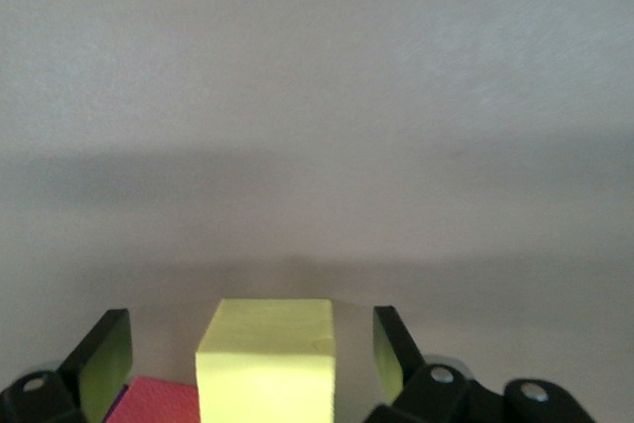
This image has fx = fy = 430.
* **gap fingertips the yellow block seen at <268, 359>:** 1.3 in
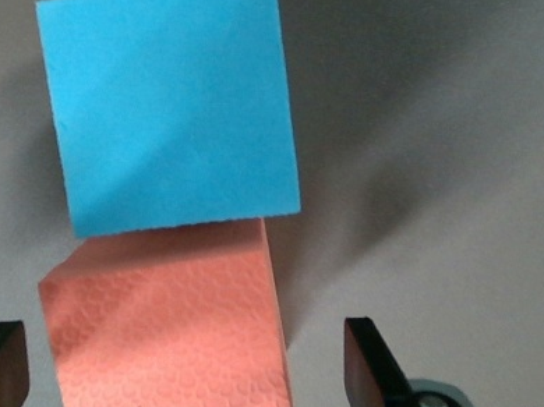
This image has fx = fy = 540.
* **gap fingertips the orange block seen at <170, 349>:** 1.1 in
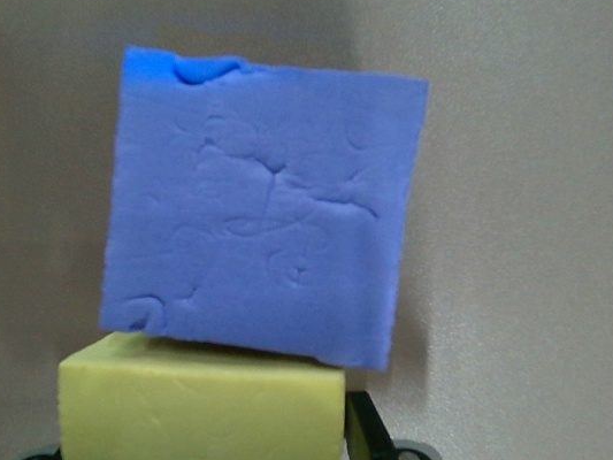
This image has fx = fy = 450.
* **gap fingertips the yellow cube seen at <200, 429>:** 2.7 in
